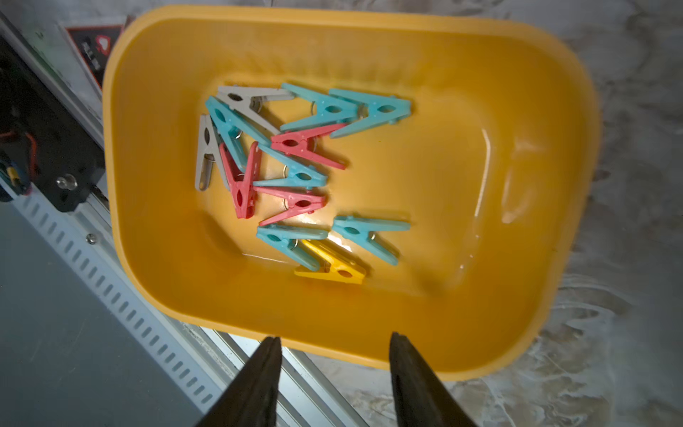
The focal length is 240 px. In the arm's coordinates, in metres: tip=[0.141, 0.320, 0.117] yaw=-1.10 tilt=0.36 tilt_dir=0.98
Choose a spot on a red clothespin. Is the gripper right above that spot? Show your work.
Red clothespin: at (292, 143)
Spot straight below the gripper: (360, 262)
Error right in the image ≈ -0.050 m
Error up in the image ≈ 0.084 m
Image right, in the arm's axes = (cos(yaw), sin(yaw)) = (cos(-1.10), sin(-1.10)) = (0.454, -0.891)
Image up, in the arm's axes = (-sin(yaw), cos(yaw)) = (0.891, 0.454)
Move = error right * image right + error up * image up = -0.050 * (0.454, -0.891) + 0.084 * (0.891, 0.454) = (0.052, 0.083) m
Goal = tip + move = (0.141, 0.320) + (0.052, 0.083) = (0.193, 0.403) m
Length of the move = sqrt(0.052^2 + 0.083^2) = 0.098 m
Lined up (within 0.02 m)? 0.098 >= 0.02, so no
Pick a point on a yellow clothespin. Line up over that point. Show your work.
Yellow clothespin: at (342, 269)
Spot straight below the gripper: (360, 262)
Error right in the image ≈ -0.013 m
Error up in the image ≈ -0.003 m
Image right, in the arm's axes = (cos(yaw), sin(yaw)) = (cos(-1.10), sin(-1.10)) = (0.454, -0.891)
Image up, in the arm's axes = (-sin(yaw), cos(yaw)) = (0.891, 0.454)
Move = error right * image right + error up * image up = -0.013 * (0.454, -0.891) + (-0.003) * (0.891, 0.454) = (-0.009, 0.010) m
Goal = tip + move = (0.141, 0.320) + (-0.009, 0.010) = (0.132, 0.330) m
Length of the move = sqrt((-0.009)^2 + 0.010^2) = 0.013 m
Lined up before moving (within 0.02 m)? 0.013 < 0.02, so yes
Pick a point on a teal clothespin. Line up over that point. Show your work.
Teal clothespin: at (281, 236)
Spot straight below the gripper: (360, 262)
Error right in the image ≈ -0.061 m
Error up in the image ≈ 0.019 m
Image right, in the arm's axes = (cos(yaw), sin(yaw)) = (cos(-1.10), sin(-1.10)) = (0.454, -0.891)
Image up, in the arm's axes = (-sin(yaw), cos(yaw)) = (0.891, 0.454)
Move = error right * image right + error up * image up = -0.061 * (0.454, -0.891) + 0.019 * (0.891, 0.454) = (-0.011, 0.063) m
Goal = tip + move = (0.141, 0.320) + (-0.011, 0.063) = (0.130, 0.383) m
Length of the move = sqrt((-0.011)^2 + 0.063^2) = 0.064 m
Lined up before moving (within 0.02 m)? 0.064 >= 0.02, so no
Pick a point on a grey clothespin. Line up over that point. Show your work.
Grey clothespin: at (240, 98)
Spot straight below the gripper: (360, 262)
Error right in the image ≈ -0.089 m
Error up in the image ≈ 0.114 m
Image right, in the arm's axes = (cos(yaw), sin(yaw)) = (cos(-1.10), sin(-1.10)) = (0.454, -0.891)
Image up, in the arm's axes = (-sin(yaw), cos(yaw)) = (0.891, 0.454)
Move = error right * image right + error up * image up = -0.089 * (0.454, -0.891) + 0.114 * (0.891, 0.454) = (0.061, 0.131) m
Goal = tip + move = (0.141, 0.320) + (0.061, 0.131) = (0.202, 0.451) m
Length of the move = sqrt(0.061^2 + 0.131^2) = 0.145 m
Lined up before moving (within 0.02 m)? 0.145 >= 0.02, so no
